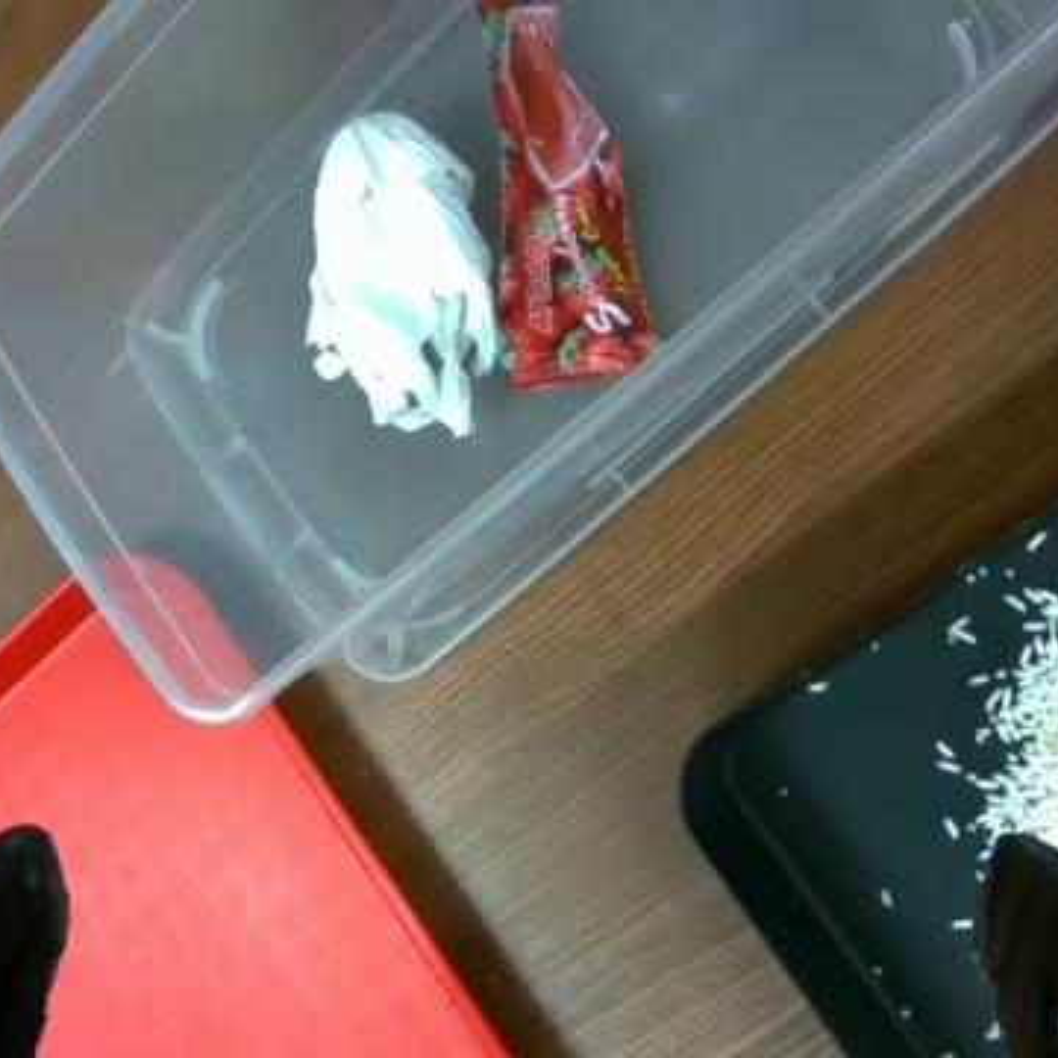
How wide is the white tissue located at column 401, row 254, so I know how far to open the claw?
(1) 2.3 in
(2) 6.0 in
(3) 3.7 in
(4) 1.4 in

1

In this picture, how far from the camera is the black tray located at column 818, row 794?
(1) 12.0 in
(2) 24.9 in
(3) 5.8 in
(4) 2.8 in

1

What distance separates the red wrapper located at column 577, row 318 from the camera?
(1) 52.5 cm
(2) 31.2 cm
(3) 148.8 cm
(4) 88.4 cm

2

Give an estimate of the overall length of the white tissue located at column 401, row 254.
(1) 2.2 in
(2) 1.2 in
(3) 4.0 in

3

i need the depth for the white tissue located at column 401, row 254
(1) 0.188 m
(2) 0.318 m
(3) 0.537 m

2

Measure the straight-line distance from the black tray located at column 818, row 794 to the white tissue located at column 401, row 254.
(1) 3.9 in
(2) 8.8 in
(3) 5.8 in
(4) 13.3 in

2

